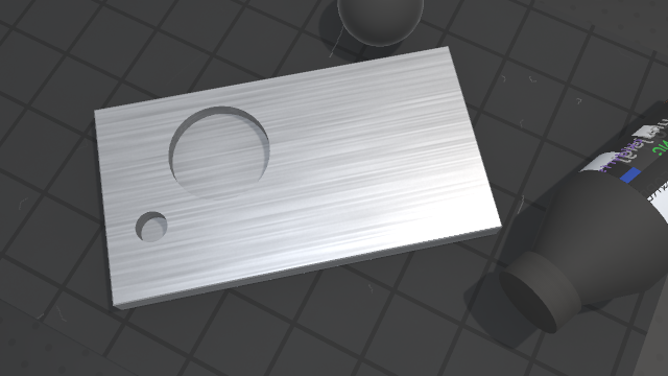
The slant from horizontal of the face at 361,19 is 64°.
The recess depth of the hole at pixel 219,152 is 0.3 inches.
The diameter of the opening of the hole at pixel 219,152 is 1.8 inches.
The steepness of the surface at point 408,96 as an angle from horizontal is 0°.
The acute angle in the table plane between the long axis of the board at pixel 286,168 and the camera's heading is 78°.
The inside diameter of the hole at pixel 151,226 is 0.5 inches.
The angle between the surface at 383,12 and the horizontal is 47°.
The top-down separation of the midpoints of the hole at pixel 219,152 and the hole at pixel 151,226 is 1.7 inches.
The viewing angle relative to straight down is 19°.
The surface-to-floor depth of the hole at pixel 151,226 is 0.4 inches.
